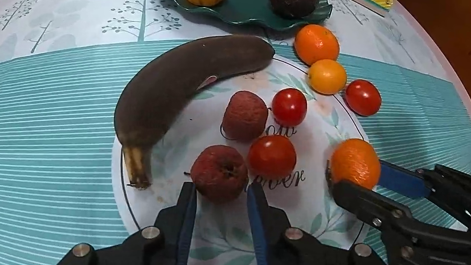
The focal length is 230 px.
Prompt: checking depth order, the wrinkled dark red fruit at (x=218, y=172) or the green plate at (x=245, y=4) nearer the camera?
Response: wrinkled dark red fruit

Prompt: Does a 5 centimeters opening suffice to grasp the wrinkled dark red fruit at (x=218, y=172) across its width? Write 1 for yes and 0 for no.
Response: 1

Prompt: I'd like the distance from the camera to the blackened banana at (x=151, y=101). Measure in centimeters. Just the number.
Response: 13.5

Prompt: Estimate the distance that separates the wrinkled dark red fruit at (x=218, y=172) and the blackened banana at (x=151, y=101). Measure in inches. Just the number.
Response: 2.3

